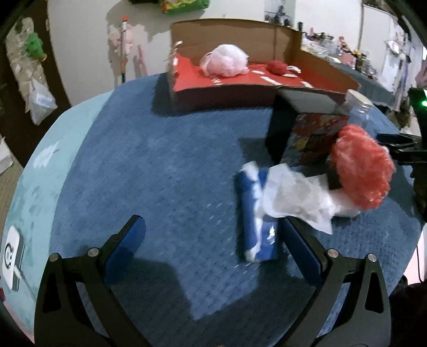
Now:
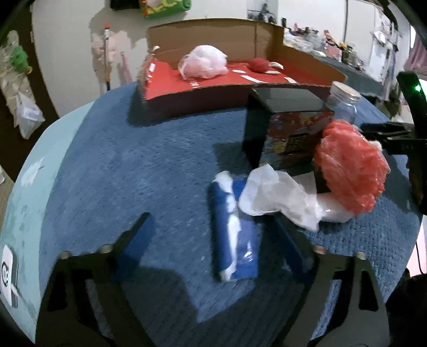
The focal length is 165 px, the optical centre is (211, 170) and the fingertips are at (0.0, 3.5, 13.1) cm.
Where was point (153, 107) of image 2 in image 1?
[180, 99]
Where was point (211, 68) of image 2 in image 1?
[233, 67]
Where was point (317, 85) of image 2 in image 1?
[333, 91]
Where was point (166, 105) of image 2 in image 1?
[192, 98]
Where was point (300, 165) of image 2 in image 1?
[316, 162]
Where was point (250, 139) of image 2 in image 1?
[273, 136]
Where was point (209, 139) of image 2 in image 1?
[234, 133]
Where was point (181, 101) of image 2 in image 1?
[207, 96]
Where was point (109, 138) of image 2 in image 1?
[133, 125]
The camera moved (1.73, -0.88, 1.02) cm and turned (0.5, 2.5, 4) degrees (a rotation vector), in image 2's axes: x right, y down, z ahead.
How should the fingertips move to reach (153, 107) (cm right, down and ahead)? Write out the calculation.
Match in image 1: (180, 99)
Lens distortion: too large to triangulate
Depth by eye ≈ 18.0 cm
Right of the camera ≈ -7.1 cm
Down from the camera ≈ -7.5 cm
Offset = (right, down, depth) - fingertips = (-7.1, -7.5, 18.0) - (0.0, 3.5, 13.1) = (-7.1, -11.0, 4.9) cm
Between the fingers? no
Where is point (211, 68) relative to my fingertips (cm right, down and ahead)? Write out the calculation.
Match in image 1: (233, 67)
Lens distortion: too large to triangulate
Depth by eye ≈ 27.3 cm
Right of the camera ≈ -0.1 cm
Down from the camera ≈ -19.4 cm
Offset = (right, down, depth) - fingertips = (-0.1, -19.4, 27.3) - (0.0, 3.5, 13.1) = (-0.1, -22.9, 14.2) cm
Between the fingers? no
